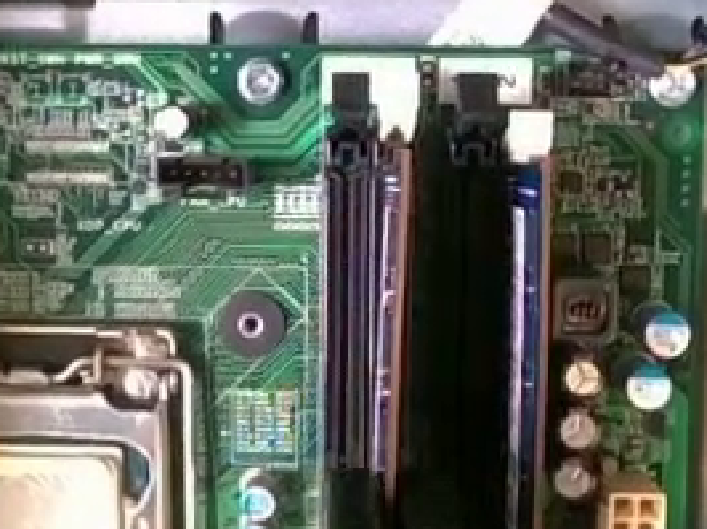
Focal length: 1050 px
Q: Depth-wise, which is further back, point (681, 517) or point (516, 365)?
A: Point (681, 517).
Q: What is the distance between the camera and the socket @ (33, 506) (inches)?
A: 7.4 inches.
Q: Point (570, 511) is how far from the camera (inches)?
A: 7.3 inches.
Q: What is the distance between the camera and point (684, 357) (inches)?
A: 7.6 inches.
